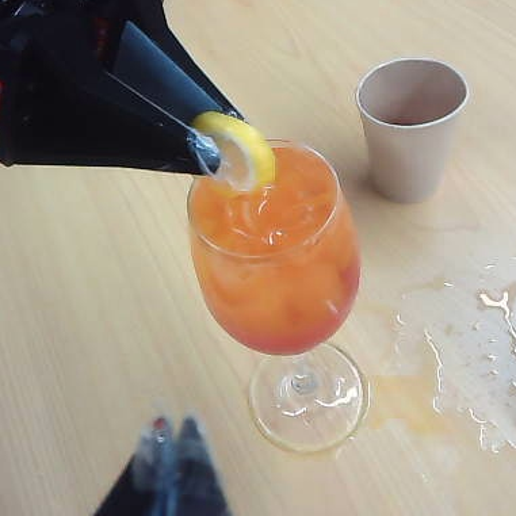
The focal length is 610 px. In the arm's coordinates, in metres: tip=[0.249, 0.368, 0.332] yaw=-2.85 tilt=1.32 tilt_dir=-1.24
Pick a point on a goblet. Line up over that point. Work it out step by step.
Goblet: at (275, 259)
Going straight down, the gripper lands: below the image
Offset right in the image ≈ 0.008 m
Offset up in the image ≈ 0.107 m
Image right, in the arm's axes = (cos(yaw), sin(yaw)) = (cos(-2.85), sin(-2.85)) = (-0.958, -0.287)
Image up, in the arm's axes = (-sin(yaw), cos(yaw)) = (0.287, -0.958)
Move = offset right * image right + offset up * image up = 0.008 * (-0.958, -0.287) + 0.107 * (0.287, -0.958) = (0.023, -0.105) m
Goal = tip + move = (0.249, 0.368) + (0.023, -0.105) = (0.272, 0.263) m
Distance to move = sqrt(0.023^2 + (-0.105)^2) = 0.107 m
Already lined up (within 0.02 m)? 0.107 >= 0.02, so no
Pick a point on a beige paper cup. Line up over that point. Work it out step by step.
Beige paper cup: at (411, 130)
Going straight down, the gripper lands: below the image
Offset right in the image ≈ 0.094 m
Offset up in the image ≈ 0.281 m
Image right, in the arm's axes = (cos(yaw), sin(yaw)) = (cos(-2.85), sin(-2.85)) = (-0.958, -0.287)
Image up, in the arm's axes = (-sin(yaw), cos(yaw)) = (0.287, -0.958)
Move = offset right * image right + offset up * image up = 0.094 * (-0.958, -0.287) + 0.281 * (0.287, -0.958) = (-0.009, -0.296) m
Goal = tip + move = (0.249, 0.368) + (-0.009, -0.296) = (0.240, 0.072) m
Distance to move = sqrt((-0.009)^2 + (-0.296)^2) = 0.296 m
Already lined up (within 0.02 m)? 0.296 >= 0.02, so no
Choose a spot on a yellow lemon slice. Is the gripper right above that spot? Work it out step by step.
Yellow lemon slice: at (240, 149)
Going straight down, the gripper lands: below the image
Offset right in the image ≈ -0.005 m
Offset up in the image ≈ 0.156 m
Image right, in the arm's axes = (cos(yaw), sin(yaw)) = (cos(-2.85), sin(-2.85)) = (-0.958, -0.287)
Image up, in the arm's axes = (-sin(yaw), cos(yaw)) = (0.287, -0.958)
Move = offset right * image right + offset up * image up = -0.005 * (-0.958, -0.287) + 0.156 * (0.287, -0.958) = (0.050, -0.148) m
Goal = tip + move = (0.249, 0.368) + (0.050, -0.148) = (0.299, 0.220) m
Distance to move = sqrt(0.050^2 + (-0.148)^2) = 0.156 m
Lined up (within 0.02 m)? 0.156 >= 0.02, so no
